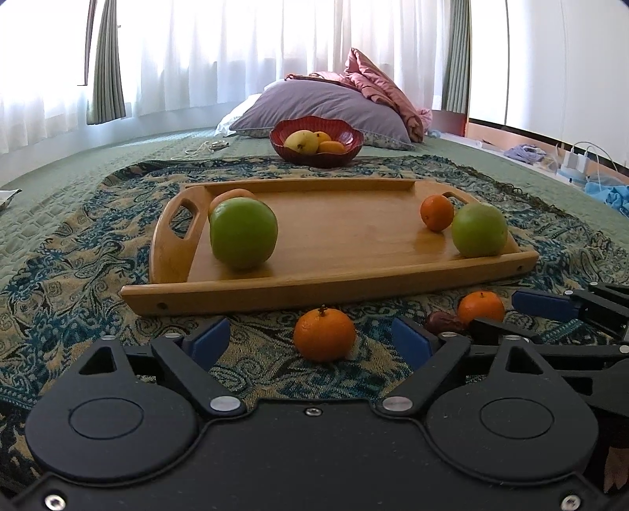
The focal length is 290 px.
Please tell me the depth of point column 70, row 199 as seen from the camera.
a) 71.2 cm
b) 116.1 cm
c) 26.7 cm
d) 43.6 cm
d) 43.6 cm
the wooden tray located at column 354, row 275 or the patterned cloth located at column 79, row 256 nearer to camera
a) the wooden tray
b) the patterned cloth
a) the wooden tray
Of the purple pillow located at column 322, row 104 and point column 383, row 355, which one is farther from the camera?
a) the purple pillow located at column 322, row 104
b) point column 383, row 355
a) the purple pillow located at column 322, row 104
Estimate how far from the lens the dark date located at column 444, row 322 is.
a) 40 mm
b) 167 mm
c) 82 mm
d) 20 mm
b) 167 mm
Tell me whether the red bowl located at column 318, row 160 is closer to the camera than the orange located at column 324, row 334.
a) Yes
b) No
b) No
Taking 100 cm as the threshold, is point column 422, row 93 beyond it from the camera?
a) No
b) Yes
b) Yes
